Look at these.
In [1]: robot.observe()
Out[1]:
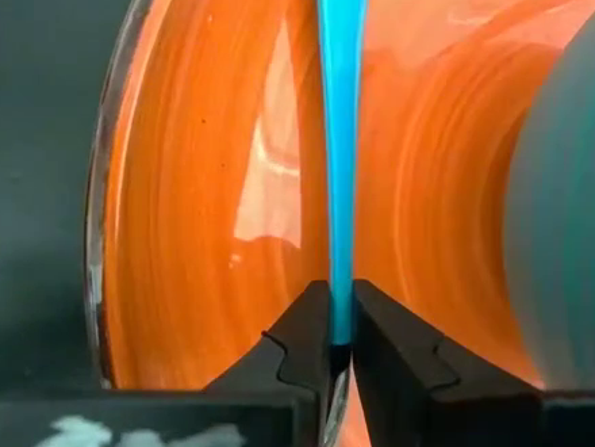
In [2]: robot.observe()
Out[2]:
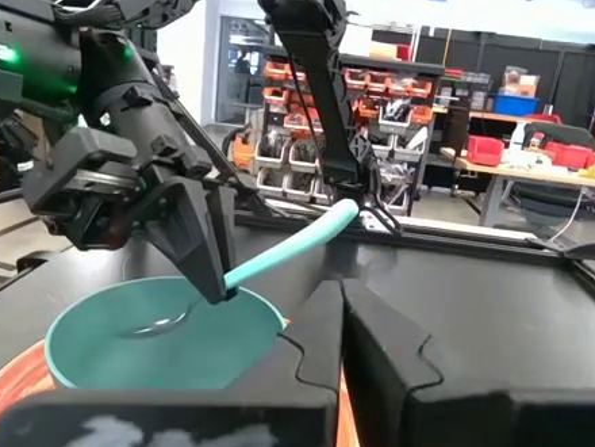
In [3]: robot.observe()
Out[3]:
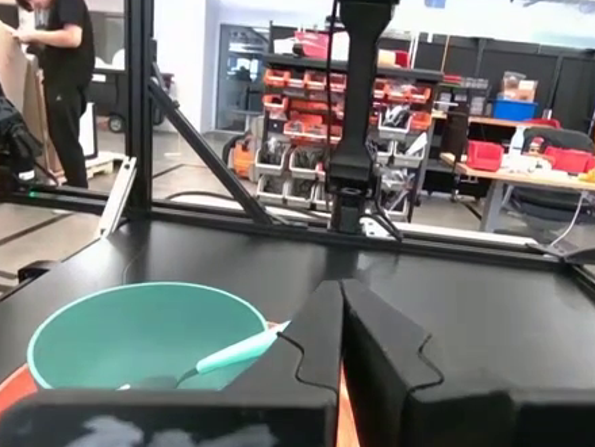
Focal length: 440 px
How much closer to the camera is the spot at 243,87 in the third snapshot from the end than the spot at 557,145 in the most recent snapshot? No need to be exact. 2246 mm
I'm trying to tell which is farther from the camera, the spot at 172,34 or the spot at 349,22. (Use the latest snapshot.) The spot at 172,34
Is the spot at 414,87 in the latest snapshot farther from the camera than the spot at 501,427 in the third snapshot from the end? Yep
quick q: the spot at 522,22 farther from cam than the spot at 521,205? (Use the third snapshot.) Yep
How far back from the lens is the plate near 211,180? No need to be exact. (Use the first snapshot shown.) 92 mm
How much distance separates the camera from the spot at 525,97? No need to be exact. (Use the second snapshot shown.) 3170 mm
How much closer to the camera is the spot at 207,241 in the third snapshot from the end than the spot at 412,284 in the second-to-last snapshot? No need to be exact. 458 mm
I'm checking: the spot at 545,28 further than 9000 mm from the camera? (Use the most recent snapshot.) Nope
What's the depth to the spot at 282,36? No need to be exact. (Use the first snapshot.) 96 mm
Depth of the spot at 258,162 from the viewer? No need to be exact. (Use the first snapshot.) 96 mm
